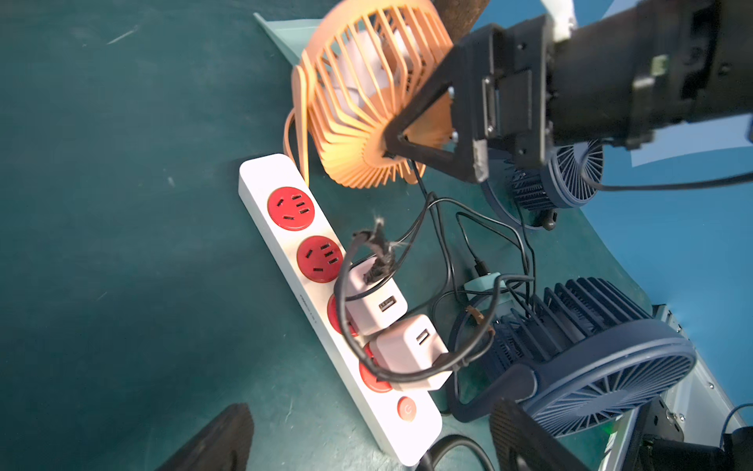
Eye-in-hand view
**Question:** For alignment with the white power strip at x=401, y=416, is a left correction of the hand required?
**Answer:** No.

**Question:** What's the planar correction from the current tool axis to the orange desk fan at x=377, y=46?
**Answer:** Move the gripper 0.3 centimetres right and 11.7 centimetres up.

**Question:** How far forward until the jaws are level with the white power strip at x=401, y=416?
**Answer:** It's 5.4 centimetres.

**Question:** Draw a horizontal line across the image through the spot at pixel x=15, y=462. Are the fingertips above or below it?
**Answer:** In the image, the fingertips are above the spot at pixel x=15, y=462.

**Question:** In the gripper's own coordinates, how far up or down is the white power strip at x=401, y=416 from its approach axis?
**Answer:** Move the gripper 10.0 centimetres down.

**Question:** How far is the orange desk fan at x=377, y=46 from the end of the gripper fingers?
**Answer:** It measures 18.2 centimetres.

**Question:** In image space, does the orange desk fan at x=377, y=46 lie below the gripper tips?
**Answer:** No.

